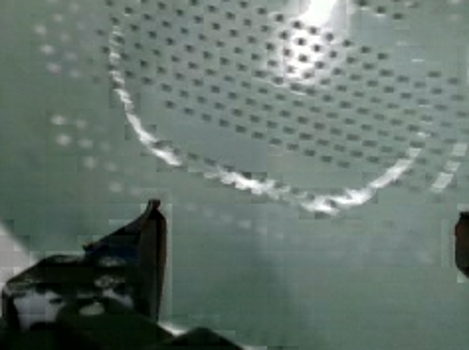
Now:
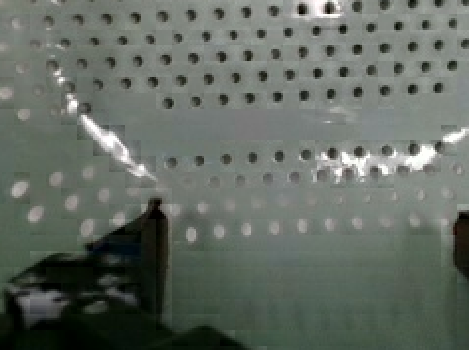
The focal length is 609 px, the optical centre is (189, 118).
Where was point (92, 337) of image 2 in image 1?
on the gripper
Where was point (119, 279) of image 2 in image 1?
on the gripper
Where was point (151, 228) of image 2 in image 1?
on the gripper
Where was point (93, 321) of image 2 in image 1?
on the gripper
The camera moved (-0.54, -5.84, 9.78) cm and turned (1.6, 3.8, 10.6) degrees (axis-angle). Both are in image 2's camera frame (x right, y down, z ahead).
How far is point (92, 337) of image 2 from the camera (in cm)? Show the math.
In image 1: it moves with the camera, so can't triangulate
Depth by eye ≈ 9.6 cm
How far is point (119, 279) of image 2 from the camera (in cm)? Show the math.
In image 1: it moves with the camera, so can't triangulate
Depth by eye ≈ 11.5 cm
